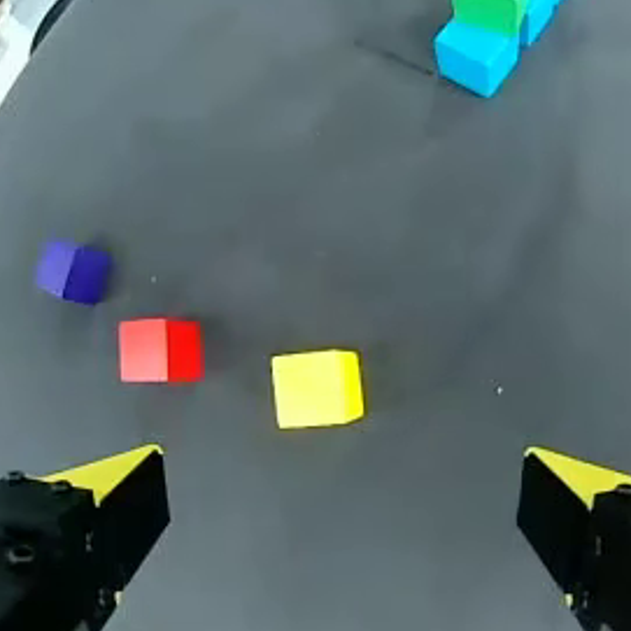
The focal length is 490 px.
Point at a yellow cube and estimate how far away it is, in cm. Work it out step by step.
Pixel: (317, 390)
Edge pixels: (314, 353), (322, 427)
Apparent size = √((322 − 314)² + (427 − 353)²) = 74 px
True size ≈ 3.0 cm
Depth = focal length × true size ÷ apparent size = 490 × 3.0 ÷ 74 = 19.9 cm
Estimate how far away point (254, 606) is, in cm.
21.1
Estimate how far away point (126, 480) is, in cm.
8.6
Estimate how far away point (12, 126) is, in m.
0.33
